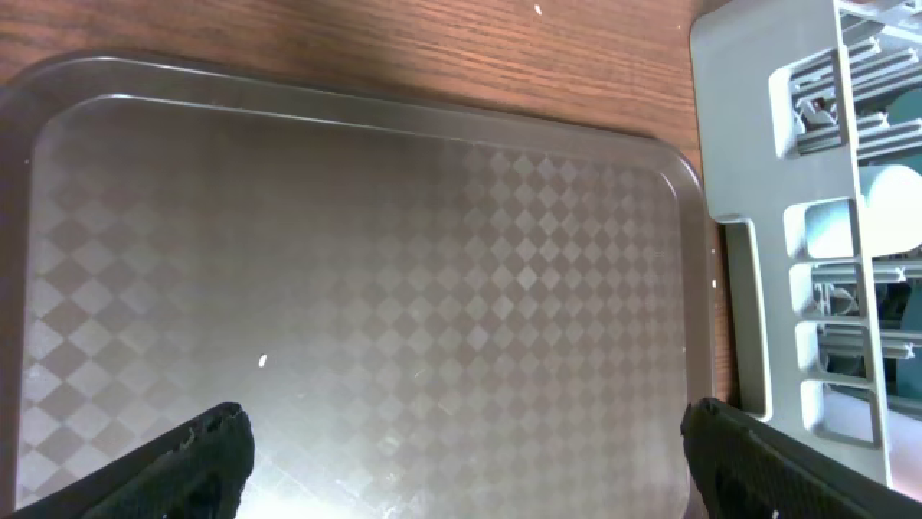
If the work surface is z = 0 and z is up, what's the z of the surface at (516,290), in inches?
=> 0.0
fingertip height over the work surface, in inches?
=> 6.4
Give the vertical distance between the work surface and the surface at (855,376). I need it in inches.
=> 3.3
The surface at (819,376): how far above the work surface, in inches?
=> 2.5
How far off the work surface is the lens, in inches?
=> 9.9
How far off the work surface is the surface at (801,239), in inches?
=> 2.4
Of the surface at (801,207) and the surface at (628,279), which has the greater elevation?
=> surface at (801,207)
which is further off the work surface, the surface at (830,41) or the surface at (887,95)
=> surface at (830,41)
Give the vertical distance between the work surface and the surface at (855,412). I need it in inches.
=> 3.1
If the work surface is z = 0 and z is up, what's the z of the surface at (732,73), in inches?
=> 1.2
